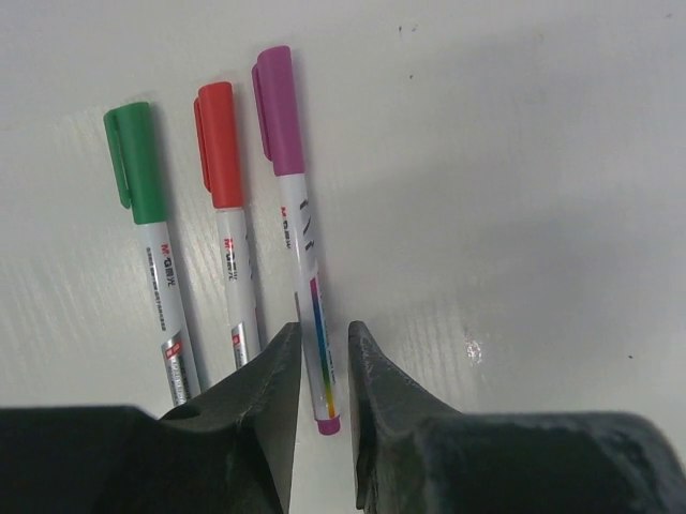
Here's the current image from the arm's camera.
Input: Estimate the camera's range to point (68, 70). Roughly is fine.
Output: That's 0.14 m.
Input: Based on this photo, what's the distance between point (59, 160) and point (400, 84)? Roughly is fine.
Output: approx 0.13 m
Input: Depth reading at point (101, 336)? Roughly is fine.
Output: I'd say 0.16 m.
Input: For the log: distance between point (68, 70) and point (203, 21)? Roughly is fine.
Output: About 0.05 m.
Input: Determine whether point (491, 30) is positioned at a distance of less than 0.29 m from the camera. Write 1 for yes and 0 for no.
Output: 1
Input: What's the z-distance of point (59, 160) from the camera? Roughly is fine.
Output: Estimated at 0.15 m.
Input: Tell me the distance from the viewpoint to point (203, 21). Roughly is fine.
Output: 0.14 m, roughly.
